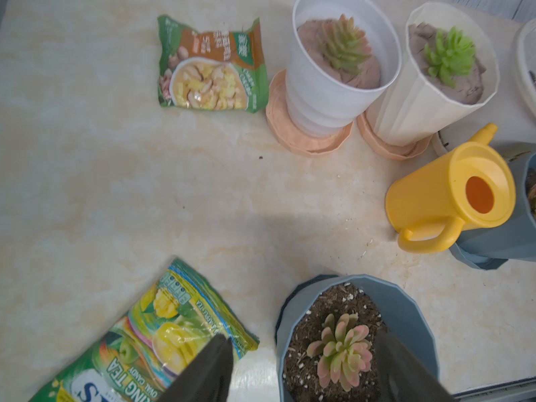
The three-part move needed to put the fingertips on the pink-green succulent at (342, 351) is forty-two millimetres right, one hundred seventeen millimetres down and seventy-three millimetres forward.
